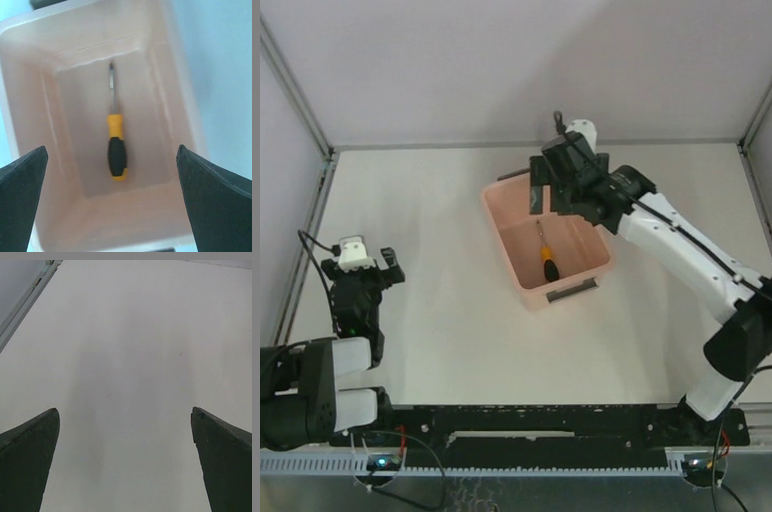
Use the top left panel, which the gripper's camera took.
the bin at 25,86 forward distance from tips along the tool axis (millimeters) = 153
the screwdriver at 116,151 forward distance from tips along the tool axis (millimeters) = 119
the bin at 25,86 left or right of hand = left
